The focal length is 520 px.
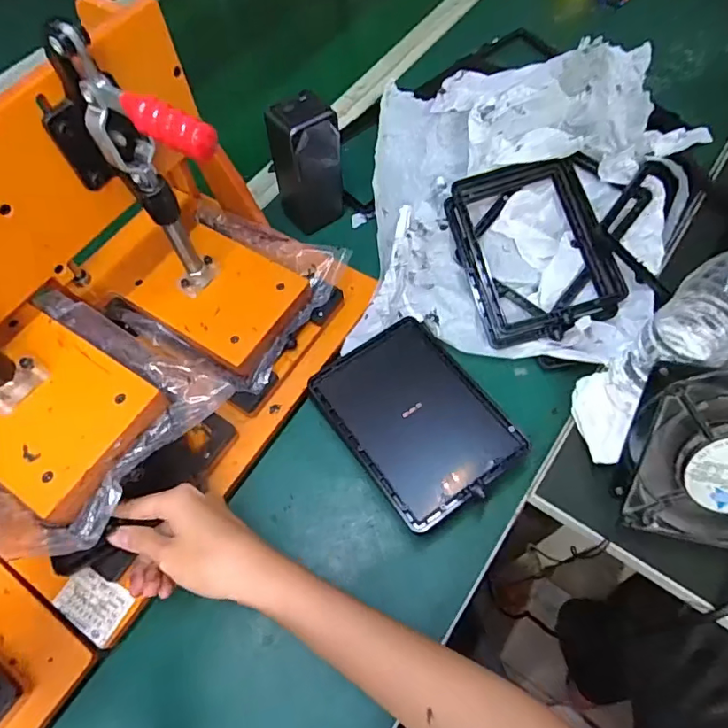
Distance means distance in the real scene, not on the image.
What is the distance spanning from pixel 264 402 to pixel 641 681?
542 millimetres

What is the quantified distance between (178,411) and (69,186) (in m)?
0.171

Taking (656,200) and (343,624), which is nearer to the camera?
(343,624)

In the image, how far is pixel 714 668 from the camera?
1.743 feet

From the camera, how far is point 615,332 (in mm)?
474

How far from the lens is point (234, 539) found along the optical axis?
340 mm

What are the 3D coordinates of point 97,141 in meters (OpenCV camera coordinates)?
(-0.167, -0.140, 0.325)

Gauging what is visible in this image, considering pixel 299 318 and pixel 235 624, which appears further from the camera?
pixel 299 318

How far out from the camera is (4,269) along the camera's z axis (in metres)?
0.345

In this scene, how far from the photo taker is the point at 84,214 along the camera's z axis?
376mm

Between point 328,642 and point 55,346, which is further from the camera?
point 55,346

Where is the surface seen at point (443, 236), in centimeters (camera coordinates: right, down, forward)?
(8.0, -12.9, 52.2)

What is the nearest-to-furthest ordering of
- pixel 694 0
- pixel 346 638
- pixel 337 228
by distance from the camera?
pixel 346 638 < pixel 337 228 < pixel 694 0

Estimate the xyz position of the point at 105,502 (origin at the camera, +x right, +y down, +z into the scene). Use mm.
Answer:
(-169, 90, 338)

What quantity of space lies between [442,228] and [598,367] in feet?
0.657

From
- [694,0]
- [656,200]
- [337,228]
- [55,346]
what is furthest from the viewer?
[694,0]

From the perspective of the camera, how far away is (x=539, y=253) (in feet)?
1.668

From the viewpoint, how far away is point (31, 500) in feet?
1.046

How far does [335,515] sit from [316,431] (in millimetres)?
75

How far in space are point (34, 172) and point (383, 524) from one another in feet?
1.162

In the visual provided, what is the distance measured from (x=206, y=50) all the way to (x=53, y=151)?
2.357 ft

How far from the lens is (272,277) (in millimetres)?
468

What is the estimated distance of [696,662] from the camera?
54.5 cm
